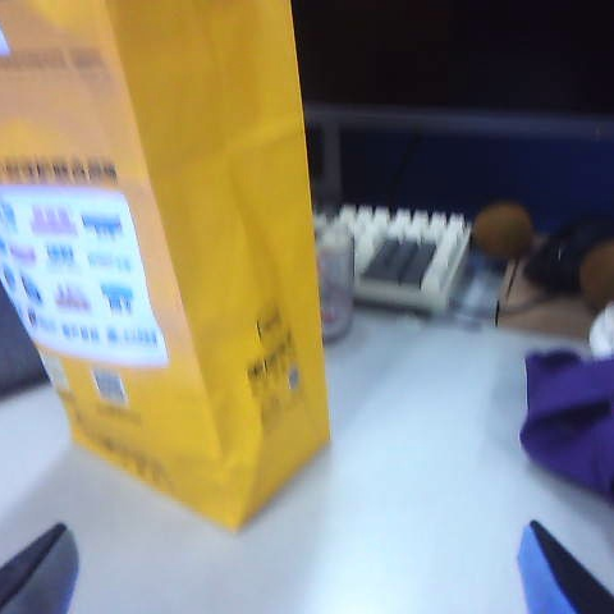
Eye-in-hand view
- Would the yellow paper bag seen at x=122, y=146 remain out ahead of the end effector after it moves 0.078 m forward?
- yes
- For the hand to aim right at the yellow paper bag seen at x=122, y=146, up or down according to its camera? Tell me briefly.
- Shift up.
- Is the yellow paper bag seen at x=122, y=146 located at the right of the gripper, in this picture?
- no
